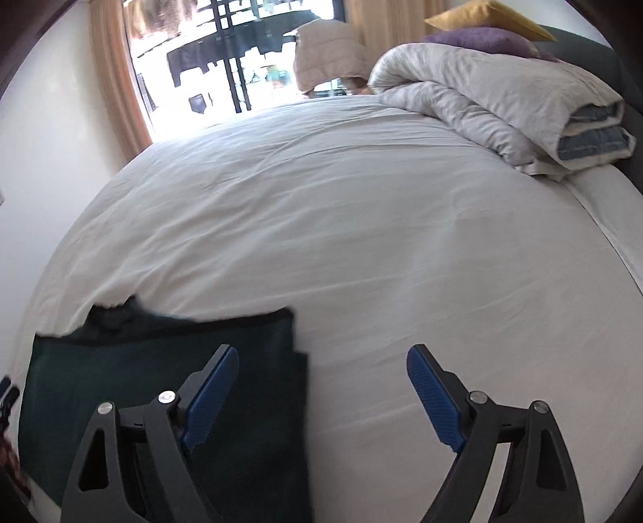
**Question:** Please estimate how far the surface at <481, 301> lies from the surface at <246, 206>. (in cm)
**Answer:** 31.4 cm.

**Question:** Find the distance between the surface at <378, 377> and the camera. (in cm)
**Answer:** 16.9 cm.

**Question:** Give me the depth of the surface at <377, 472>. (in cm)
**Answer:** 12.4 cm.

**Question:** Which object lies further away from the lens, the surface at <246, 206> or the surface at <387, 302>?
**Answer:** The surface at <246, 206>.

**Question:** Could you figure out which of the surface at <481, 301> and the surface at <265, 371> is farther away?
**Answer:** The surface at <481, 301>.

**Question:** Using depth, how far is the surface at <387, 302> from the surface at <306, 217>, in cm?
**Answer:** 15.0 cm.

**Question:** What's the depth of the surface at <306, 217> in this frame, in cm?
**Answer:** 29.7 cm.

